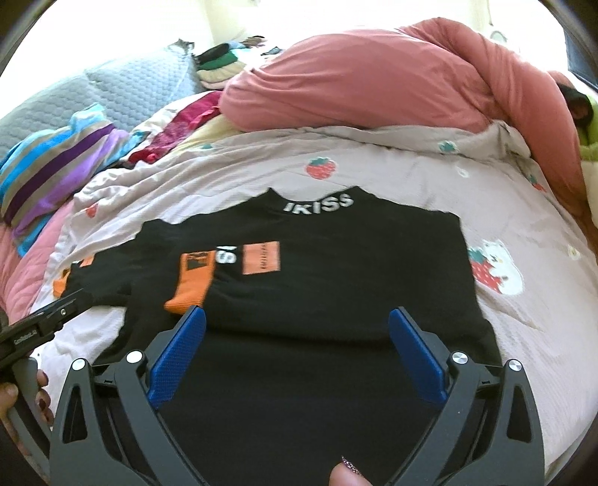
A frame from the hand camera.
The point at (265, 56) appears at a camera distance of 151.1 cm.
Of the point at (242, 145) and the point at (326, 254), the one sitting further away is the point at (242, 145).
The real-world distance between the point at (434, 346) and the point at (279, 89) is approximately 54.6 cm.
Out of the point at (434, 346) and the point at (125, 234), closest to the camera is the point at (434, 346).
